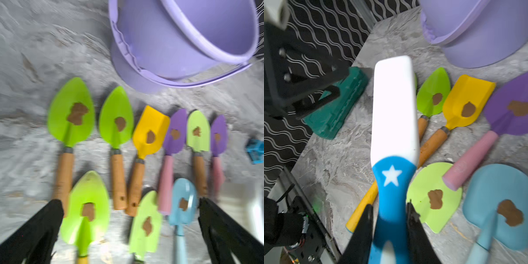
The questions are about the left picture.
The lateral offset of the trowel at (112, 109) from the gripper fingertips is 3.8 centimeters to the left.
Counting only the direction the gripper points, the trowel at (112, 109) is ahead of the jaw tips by 19.7 centimeters.
